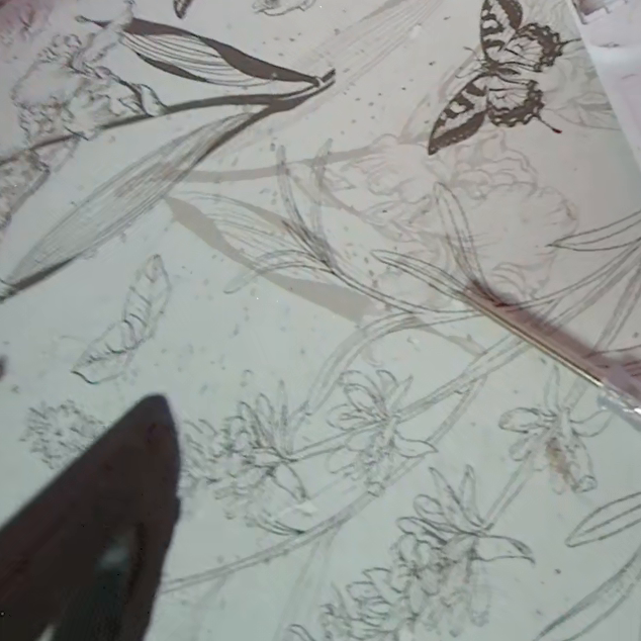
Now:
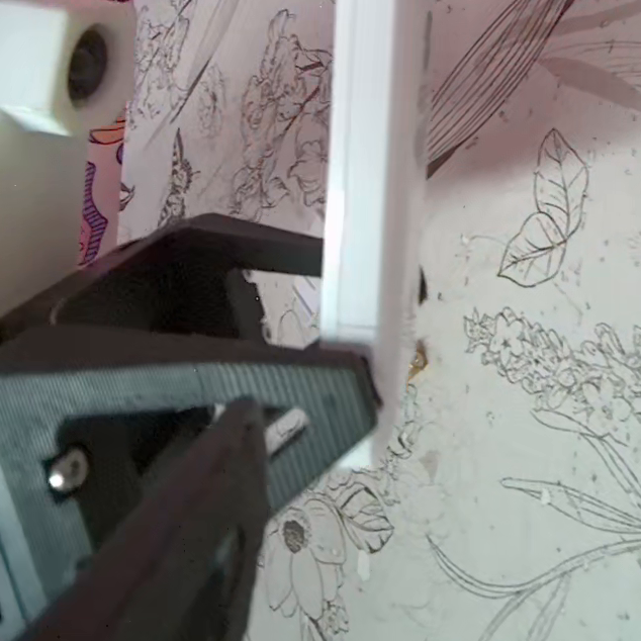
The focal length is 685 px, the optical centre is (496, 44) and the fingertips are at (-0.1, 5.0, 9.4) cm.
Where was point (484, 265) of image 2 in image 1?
[63, 362]
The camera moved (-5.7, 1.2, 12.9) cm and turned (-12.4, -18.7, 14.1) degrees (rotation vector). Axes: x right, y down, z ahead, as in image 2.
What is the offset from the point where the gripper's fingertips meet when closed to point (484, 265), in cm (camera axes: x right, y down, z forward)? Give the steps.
Same point in image 1: (63, 362)
Lens distortion: small, but non-square pixels can throw off triangulation
Estimated depth ≈ 30.7 cm
Right of the camera ≈ -0.5 cm
Down from the camera ≈ 9.3 cm
Offset = (right, down, depth) − fingertips = (-0.5, 9.3, 30.7) − (-0.1, 5.0, 9.4) = (-0.4, 4.3, 21.3) cm
Would closing now pinch that exact spot? no
